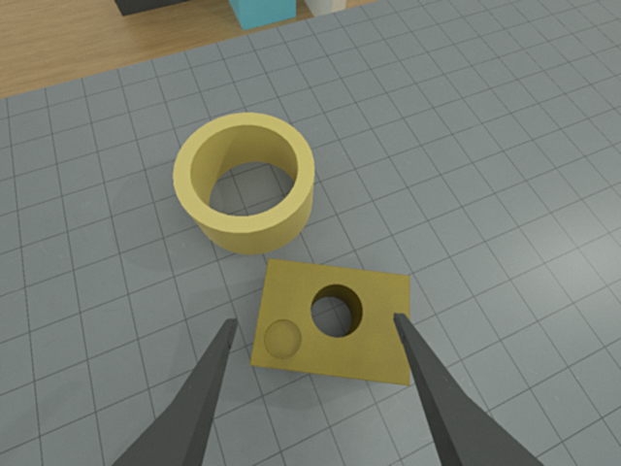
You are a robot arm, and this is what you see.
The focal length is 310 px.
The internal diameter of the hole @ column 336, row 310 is 0.03 m.
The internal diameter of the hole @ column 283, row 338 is 0.02 m.
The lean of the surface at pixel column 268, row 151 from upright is 0 deg.
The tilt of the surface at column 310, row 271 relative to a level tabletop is 0 deg.
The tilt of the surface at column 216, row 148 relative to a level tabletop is 90 deg.
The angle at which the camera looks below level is 69 deg.
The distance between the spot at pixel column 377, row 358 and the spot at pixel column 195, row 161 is 0.18 m.
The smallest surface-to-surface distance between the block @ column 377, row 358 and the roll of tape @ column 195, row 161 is 0.02 m.
